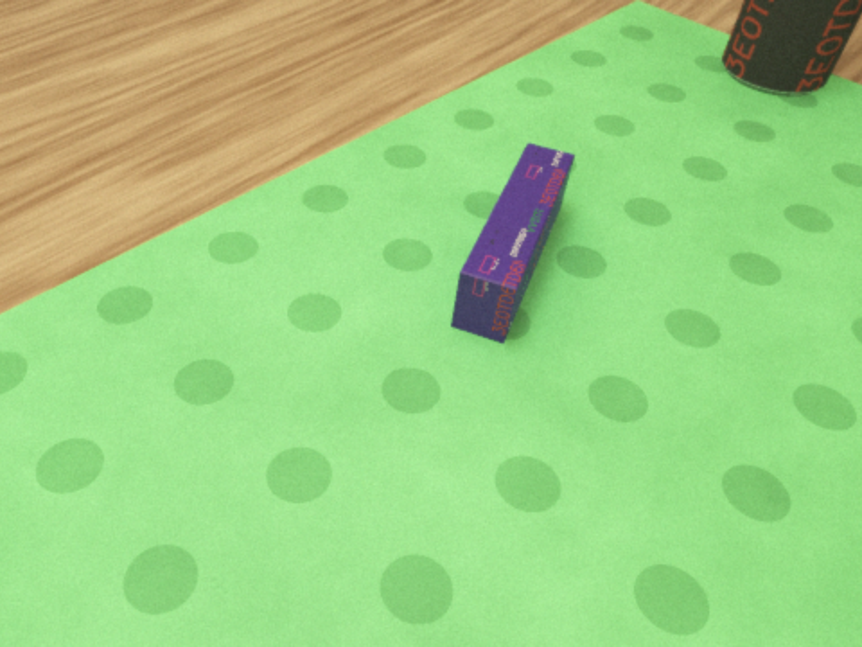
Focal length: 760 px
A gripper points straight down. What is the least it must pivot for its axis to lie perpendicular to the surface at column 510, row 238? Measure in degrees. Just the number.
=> 0
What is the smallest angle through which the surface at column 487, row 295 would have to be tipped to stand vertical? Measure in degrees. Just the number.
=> 0
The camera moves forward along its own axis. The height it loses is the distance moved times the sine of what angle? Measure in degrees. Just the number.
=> 45
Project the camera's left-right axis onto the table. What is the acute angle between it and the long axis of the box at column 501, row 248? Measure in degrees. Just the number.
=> 70
